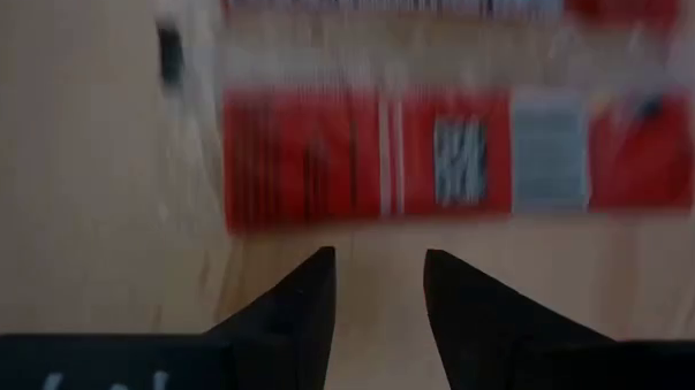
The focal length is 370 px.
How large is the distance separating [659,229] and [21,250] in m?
0.213

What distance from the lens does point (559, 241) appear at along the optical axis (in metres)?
0.129

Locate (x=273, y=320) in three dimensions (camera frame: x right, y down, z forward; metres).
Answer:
(-0.013, 0.022, 0.064)

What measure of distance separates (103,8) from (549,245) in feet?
0.533

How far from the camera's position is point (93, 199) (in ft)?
0.353

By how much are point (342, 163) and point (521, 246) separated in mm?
69

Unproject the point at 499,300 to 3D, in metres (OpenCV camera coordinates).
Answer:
(0.030, 0.021, 0.072)

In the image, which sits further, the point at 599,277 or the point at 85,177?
the point at 599,277

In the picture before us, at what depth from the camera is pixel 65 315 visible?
0.104 metres

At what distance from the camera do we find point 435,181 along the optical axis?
0.116 m

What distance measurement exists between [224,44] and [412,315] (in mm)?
103

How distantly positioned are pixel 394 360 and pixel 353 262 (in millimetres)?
34

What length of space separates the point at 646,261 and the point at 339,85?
13.1cm

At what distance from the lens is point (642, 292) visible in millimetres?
136

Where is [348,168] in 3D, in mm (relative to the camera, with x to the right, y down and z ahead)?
(0, -8, 114)

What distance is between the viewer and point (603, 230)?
133 millimetres

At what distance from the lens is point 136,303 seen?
0.108 meters

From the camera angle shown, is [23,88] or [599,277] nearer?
[23,88]

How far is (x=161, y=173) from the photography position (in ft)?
0.358

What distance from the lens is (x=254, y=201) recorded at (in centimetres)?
11.2

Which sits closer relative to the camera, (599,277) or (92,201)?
(92,201)
